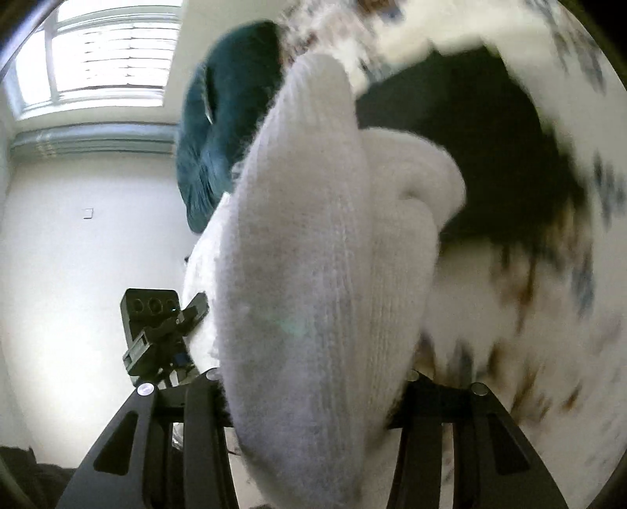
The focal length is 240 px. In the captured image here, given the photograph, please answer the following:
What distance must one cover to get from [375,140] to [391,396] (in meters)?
0.100

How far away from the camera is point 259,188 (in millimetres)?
70

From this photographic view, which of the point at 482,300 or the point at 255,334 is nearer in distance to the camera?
the point at 255,334

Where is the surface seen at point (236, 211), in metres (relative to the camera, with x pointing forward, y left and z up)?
(0.070, 0.023, 0.017)

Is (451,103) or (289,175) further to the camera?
(451,103)

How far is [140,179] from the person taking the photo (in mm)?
1572

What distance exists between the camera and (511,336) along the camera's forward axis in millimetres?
141

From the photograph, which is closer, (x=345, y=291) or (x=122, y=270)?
(x=345, y=291)

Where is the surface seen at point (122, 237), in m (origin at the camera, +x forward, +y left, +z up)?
(1.465, 1.499, 0.230)

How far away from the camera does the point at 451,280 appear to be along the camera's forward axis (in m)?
0.199

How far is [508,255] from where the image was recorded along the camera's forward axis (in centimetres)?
15.1

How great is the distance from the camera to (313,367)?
6.3cm

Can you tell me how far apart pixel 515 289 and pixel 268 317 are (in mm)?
189

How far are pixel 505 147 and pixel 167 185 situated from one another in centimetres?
219.9

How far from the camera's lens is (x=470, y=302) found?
0.589 ft

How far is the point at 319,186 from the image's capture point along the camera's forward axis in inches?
2.81

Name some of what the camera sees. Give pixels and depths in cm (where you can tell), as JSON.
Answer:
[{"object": "window", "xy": [106, 59]}, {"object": "dark teal garment", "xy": [220, 129], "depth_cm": 47.7}, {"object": "black cloth", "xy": [489, 157], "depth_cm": 14.9}]

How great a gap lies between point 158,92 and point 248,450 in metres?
2.084
